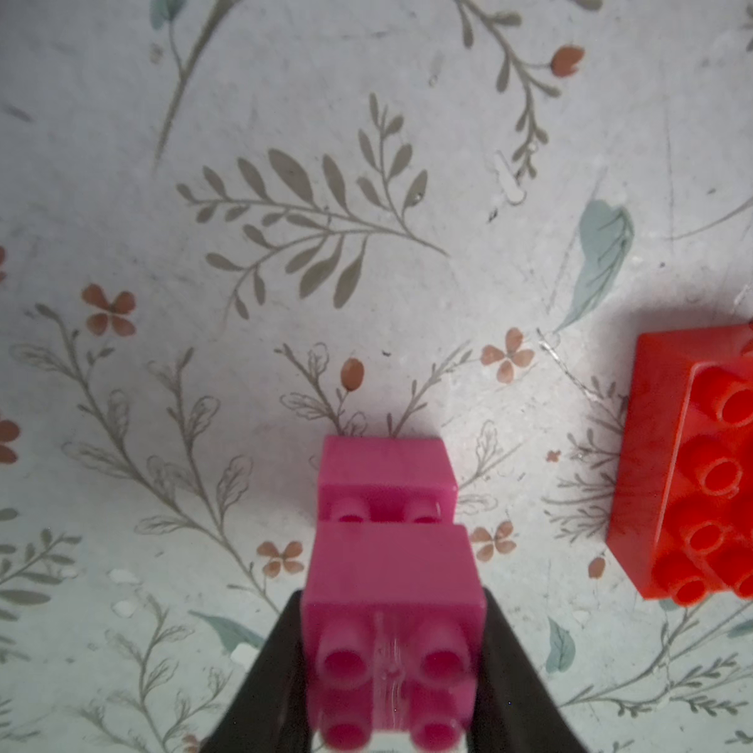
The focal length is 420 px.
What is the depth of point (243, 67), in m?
0.078
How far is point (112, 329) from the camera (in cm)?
9.3
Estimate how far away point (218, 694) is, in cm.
13.5
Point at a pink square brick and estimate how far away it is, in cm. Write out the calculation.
Location: (394, 594)
Edge pixels: (302, 634), (482, 638)
Size in the image = sqrt((482 - 302)^2 + (638 - 634)^2) = 180 px
True size: about 3.2 cm
Distance = focal length * true size / size in the image = 420 * 3.2 / 180 = 7.5 cm
